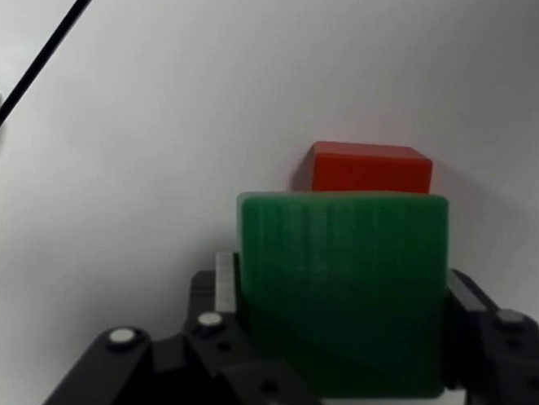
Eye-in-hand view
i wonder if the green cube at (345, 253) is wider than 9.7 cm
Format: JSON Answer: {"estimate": false}
